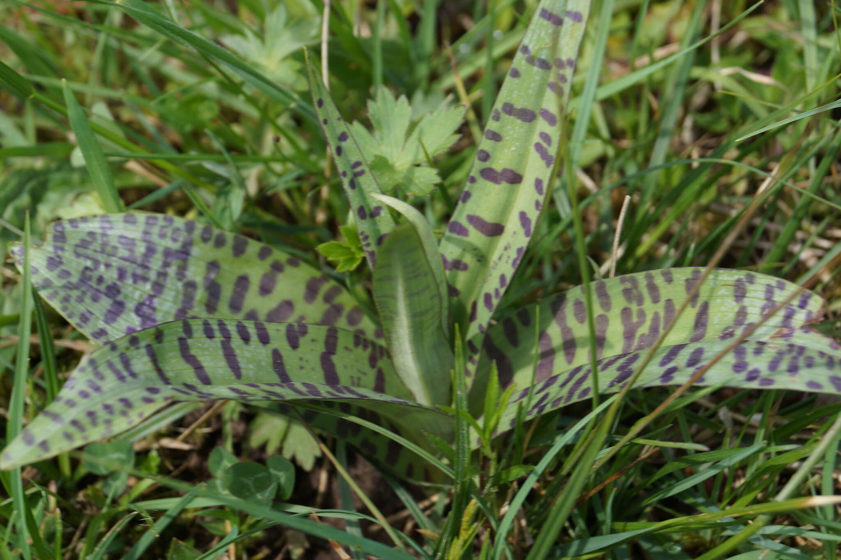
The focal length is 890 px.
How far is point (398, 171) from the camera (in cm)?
22.9
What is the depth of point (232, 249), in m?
0.206
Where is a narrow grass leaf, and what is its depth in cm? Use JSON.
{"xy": [92, 154], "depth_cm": 22.0}
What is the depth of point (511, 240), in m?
0.200
